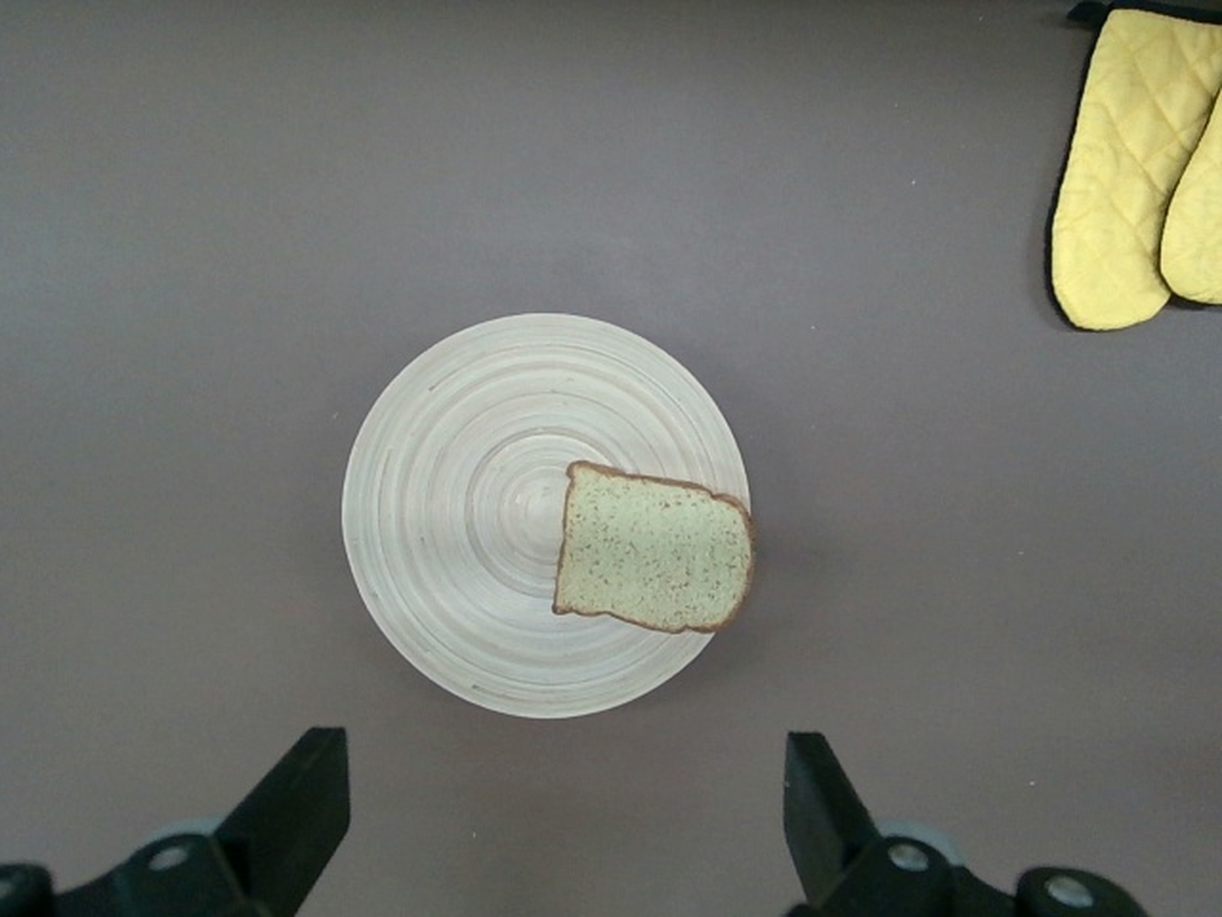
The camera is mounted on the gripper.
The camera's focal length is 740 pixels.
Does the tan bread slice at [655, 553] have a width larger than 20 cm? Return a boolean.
false

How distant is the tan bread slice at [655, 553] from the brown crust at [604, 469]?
7.2 cm

